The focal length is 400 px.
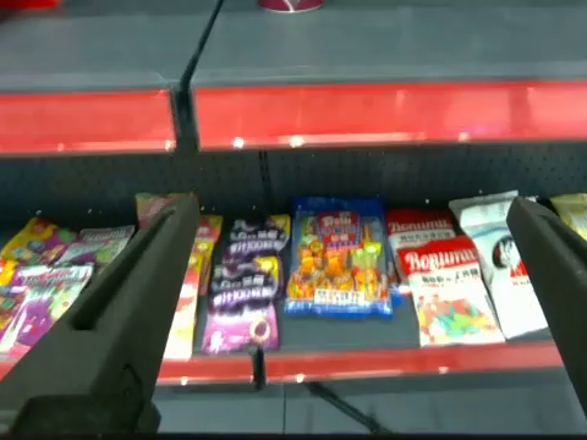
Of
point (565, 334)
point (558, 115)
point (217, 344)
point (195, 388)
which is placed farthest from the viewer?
point (195, 388)

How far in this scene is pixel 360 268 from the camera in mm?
620

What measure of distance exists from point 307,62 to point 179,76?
0.091 metres

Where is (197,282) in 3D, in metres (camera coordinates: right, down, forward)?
(-0.145, 0.097, 0.625)

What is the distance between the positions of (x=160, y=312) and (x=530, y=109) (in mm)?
282

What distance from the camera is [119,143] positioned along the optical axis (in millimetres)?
302

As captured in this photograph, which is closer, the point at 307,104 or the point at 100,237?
the point at 307,104

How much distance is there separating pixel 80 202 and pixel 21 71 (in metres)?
0.510

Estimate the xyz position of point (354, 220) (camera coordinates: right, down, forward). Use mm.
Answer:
(104, 2, 680)

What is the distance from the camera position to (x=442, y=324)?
1.855 feet

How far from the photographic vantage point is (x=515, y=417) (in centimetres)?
83.7

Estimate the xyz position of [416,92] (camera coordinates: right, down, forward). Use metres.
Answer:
(0.085, -0.088, 0.271)

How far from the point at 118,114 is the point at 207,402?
0.786 metres

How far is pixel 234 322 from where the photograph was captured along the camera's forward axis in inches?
23.18

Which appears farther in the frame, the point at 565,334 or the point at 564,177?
the point at 564,177

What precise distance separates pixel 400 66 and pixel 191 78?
0.147m

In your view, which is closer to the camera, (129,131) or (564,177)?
(129,131)

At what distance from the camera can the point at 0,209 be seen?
78.1 centimetres

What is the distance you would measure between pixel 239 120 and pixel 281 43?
8.3 cm

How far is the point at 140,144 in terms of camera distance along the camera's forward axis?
303 mm

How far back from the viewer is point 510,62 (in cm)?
27.9

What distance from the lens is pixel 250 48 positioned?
318 mm

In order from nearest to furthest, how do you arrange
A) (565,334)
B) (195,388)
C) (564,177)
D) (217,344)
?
(565,334) → (217,344) → (564,177) → (195,388)
